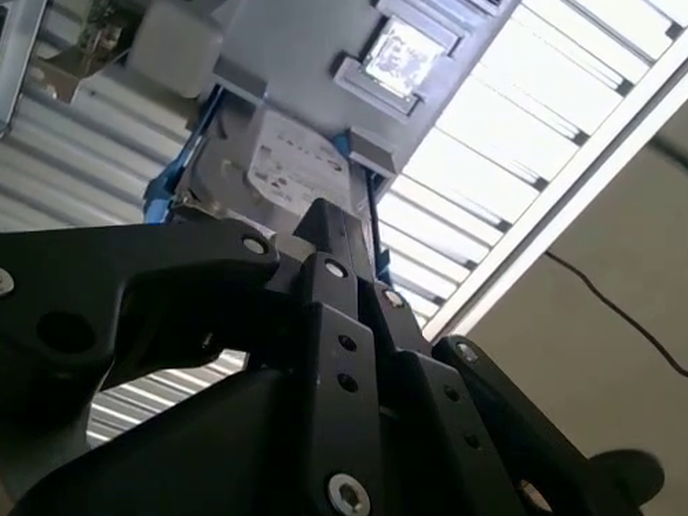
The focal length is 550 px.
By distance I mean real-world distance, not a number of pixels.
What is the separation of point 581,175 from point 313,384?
1.207 feet

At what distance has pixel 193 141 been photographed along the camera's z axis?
0.838 ft

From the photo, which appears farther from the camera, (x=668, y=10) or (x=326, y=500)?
(x=668, y=10)

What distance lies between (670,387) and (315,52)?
169.0 centimetres

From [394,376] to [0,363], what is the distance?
2.51 inches

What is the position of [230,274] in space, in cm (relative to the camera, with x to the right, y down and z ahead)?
(-2.1, 0.3, 10.1)

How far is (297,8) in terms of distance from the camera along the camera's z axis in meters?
0.314

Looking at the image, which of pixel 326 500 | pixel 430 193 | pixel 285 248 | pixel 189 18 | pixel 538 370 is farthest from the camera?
pixel 538 370

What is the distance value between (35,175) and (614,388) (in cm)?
164.5

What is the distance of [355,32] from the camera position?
1.057 feet

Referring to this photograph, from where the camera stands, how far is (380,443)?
0.074 metres

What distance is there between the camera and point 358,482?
2.58 inches

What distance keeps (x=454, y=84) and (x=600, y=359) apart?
1.391m

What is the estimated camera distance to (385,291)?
0.421 ft

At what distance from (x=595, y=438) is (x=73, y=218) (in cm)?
176.8

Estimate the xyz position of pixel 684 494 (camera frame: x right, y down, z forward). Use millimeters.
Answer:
(1161, 808, 1931)

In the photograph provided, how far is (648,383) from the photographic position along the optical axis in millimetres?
1607

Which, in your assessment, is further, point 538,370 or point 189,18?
point 538,370

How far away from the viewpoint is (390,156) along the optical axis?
0.355m

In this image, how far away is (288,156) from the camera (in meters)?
0.295

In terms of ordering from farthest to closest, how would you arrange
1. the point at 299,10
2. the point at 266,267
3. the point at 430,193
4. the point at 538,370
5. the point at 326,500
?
1. the point at 538,370
2. the point at 430,193
3. the point at 299,10
4. the point at 266,267
5. the point at 326,500

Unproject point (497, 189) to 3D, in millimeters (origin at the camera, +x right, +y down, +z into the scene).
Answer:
(108, -49, 392)

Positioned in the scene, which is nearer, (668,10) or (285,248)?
(285,248)
